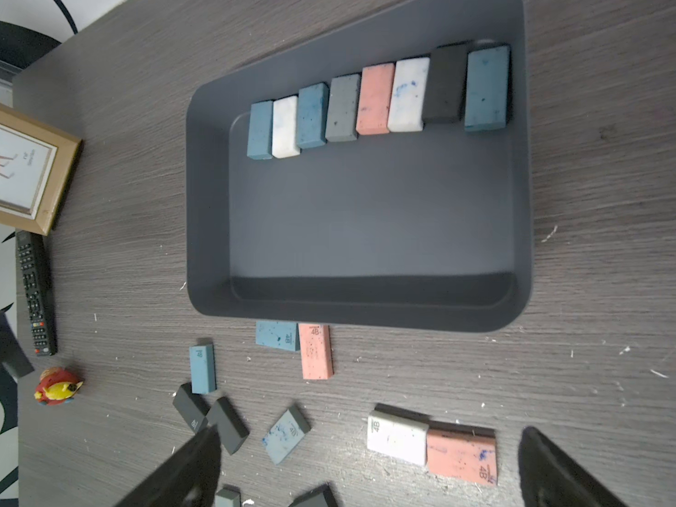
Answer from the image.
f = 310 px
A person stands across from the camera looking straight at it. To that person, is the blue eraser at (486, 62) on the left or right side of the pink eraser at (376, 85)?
left
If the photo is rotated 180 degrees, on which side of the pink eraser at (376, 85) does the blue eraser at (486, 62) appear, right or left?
left
